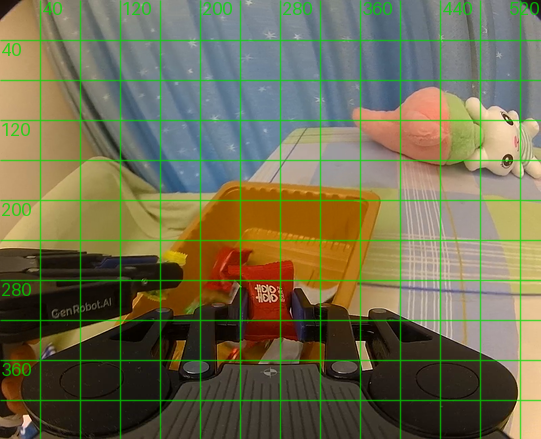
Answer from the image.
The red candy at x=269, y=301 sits 13.6 centimetres from the camera.
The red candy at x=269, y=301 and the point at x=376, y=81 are 62.2 centimetres apart.
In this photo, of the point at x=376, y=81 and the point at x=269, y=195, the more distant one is the point at x=376, y=81.
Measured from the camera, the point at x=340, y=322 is 8.2 centimetres away.
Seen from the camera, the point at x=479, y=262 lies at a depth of 22.3 centimetres.
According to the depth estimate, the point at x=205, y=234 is 32.0 centimetres from the camera.
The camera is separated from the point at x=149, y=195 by 103.6 centimetres.
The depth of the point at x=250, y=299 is 13.5 centimetres.
